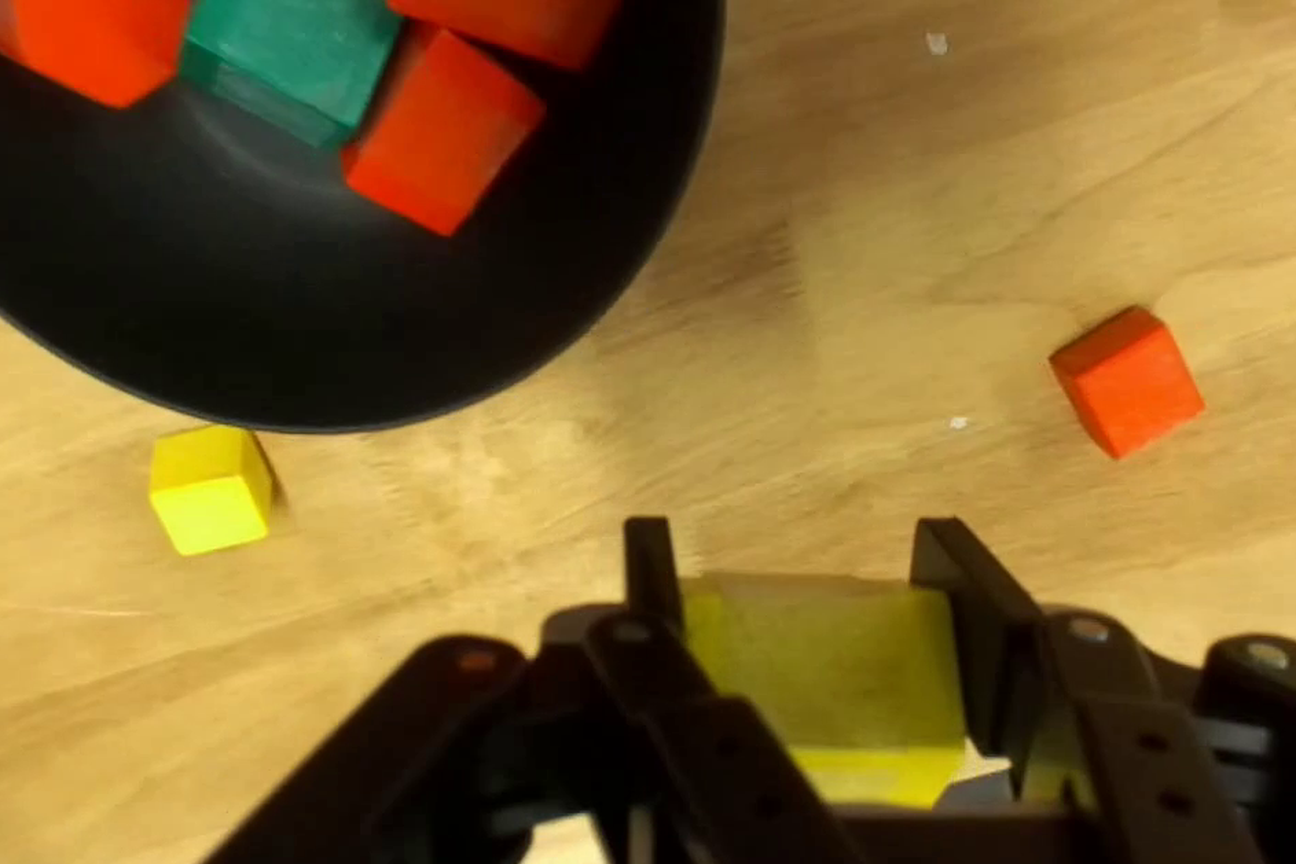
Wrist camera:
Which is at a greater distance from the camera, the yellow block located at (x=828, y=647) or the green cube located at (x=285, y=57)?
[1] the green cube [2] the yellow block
1
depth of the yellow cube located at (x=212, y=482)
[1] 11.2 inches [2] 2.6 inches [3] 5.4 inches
1
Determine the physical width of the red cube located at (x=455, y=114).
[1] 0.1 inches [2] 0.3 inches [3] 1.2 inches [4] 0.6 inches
3
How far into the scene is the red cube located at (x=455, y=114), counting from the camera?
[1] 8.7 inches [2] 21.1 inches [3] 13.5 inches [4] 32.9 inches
1
